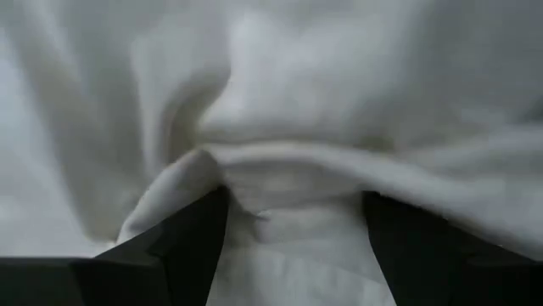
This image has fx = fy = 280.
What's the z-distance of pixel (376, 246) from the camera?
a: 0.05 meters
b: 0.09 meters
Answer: b
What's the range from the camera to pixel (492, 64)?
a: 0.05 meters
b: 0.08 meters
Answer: b
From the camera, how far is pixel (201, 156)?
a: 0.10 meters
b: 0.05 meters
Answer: a
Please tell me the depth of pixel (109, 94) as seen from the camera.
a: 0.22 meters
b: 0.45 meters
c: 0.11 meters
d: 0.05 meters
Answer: c
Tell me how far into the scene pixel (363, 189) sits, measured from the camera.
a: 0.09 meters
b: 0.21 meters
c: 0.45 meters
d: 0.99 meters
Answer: a
